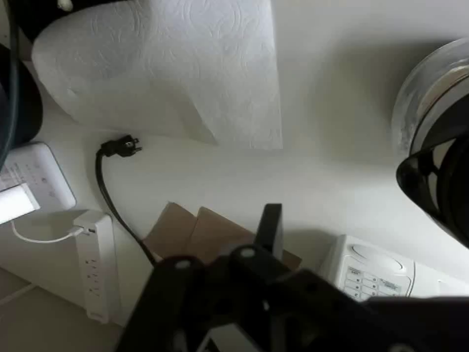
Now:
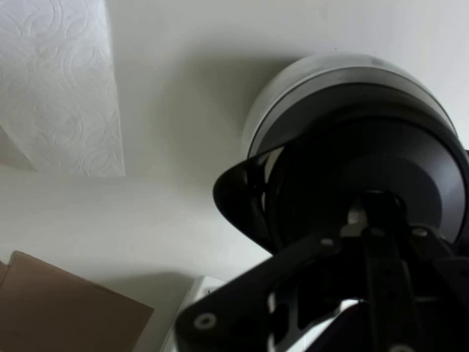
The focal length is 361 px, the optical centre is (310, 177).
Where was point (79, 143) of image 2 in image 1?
[249, 122]
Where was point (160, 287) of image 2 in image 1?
[307, 242]
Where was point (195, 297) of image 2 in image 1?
[341, 252]
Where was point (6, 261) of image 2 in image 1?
[195, 214]
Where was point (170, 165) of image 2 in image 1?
[319, 140]
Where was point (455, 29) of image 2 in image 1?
out of view
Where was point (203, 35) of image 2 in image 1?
[353, 23]
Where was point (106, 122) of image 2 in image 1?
[270, 104]
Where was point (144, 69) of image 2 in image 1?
[301, 57]
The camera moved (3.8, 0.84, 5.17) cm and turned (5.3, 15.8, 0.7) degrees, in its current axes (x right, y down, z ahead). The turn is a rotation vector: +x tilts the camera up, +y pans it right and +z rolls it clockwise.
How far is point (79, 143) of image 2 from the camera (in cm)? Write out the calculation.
Same point in image 1: (249, 122)
Lens distortion: small
Corrected for the turn = (249, 122) rotated by (-5.3, -15.8, -0.7) degrees = (139, 154)
Disparity in x = 139 − 79 = 60 px
Pixels from centre = 139 − 310 = -171 px
Depth = (focal length × move right − pixels from centre × move ahead) ÷ disparity = (361 × 3.8 − (-171) × 5.17) ÷ 60 = (1371.8 − (-884.07)) ÷ 60 = 2255.87 ÷ 60 = 37.6 cm
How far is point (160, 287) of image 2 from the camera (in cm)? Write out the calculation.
Same point in image 1: (307, 242)
Lens distortion: small
Corrected for the turn = (307, 242) rotated by (-5.3, -15.8, -0.7) degrees = (204, 282)
Disparity in x = 204 − 160 = 44 px
Pixels from centre = 204 − 310 = -106 px
Depth = (focal length × move right − pixels from centre × move ahead) ÷ disparity = (361 × 3.8 − (-106) × 5.17) ÷ 44 = (1371.8 − (-548.02)) ÷ 44 = 1919.82 ÷ 44 = 43.6 cm
